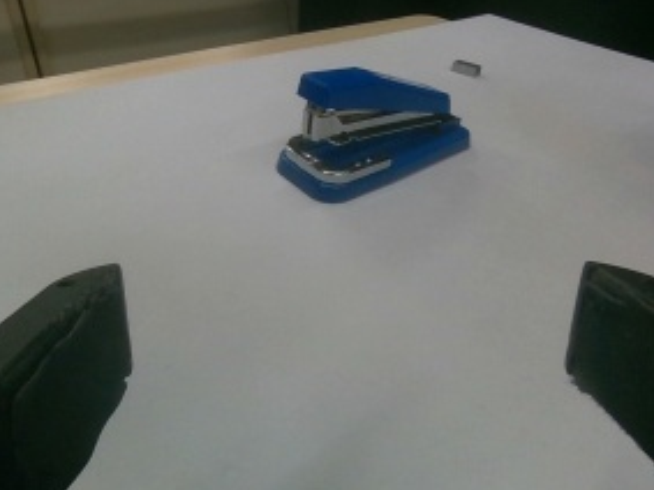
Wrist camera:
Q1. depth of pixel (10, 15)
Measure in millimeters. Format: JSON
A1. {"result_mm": 1213}

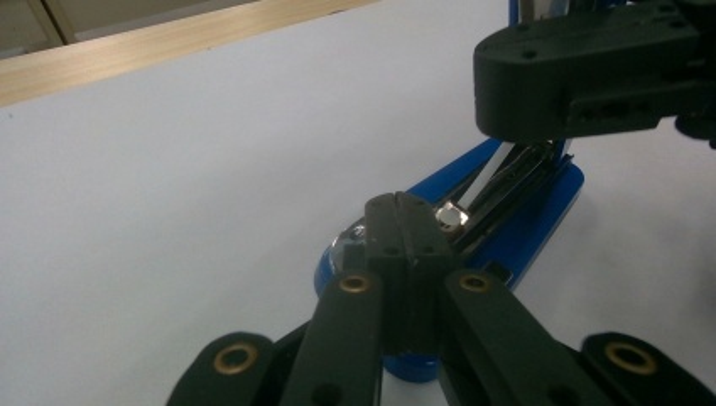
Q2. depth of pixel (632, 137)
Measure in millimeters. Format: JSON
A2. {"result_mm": 217}

